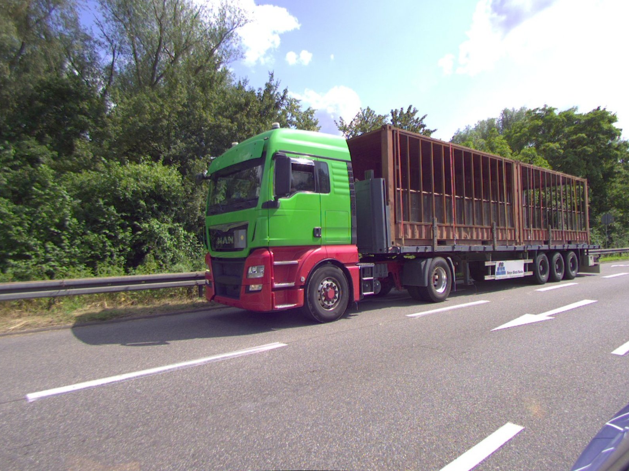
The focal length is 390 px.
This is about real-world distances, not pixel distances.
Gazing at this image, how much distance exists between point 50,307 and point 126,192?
4.94m

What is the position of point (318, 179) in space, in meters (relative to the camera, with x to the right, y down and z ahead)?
(0.07, -0.99, 7.18)

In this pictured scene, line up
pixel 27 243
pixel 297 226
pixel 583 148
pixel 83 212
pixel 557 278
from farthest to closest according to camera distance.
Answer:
pixel 583 148, pixel 557 278, pixel 83 212, pixel 27 243, pixel 297 226

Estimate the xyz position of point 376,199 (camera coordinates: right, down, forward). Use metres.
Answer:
(1.31, -0.74, 8.30)

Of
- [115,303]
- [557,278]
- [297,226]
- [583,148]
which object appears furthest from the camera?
[583,148]

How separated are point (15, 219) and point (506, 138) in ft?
132

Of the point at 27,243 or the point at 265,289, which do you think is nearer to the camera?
the point at 265,289

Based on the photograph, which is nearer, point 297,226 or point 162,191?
point 297,226

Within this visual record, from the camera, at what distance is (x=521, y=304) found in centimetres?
876

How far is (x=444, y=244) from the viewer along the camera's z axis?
985 cm

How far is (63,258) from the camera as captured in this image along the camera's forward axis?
1024 cm

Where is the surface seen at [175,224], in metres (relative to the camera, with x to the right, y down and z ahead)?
(-4.58, -0.35, 12.70)

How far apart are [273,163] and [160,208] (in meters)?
7.84

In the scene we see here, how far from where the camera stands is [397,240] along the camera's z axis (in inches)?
337

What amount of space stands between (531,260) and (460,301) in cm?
477

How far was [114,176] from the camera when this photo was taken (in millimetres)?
11935

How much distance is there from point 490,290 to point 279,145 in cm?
787

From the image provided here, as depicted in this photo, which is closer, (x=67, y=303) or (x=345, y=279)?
(x=345, y=279)

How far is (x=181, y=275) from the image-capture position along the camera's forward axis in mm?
8846

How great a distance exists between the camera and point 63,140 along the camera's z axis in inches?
752

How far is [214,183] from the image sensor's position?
8.26m

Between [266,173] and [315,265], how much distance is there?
180 centimetres

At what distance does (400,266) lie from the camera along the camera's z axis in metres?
9.81
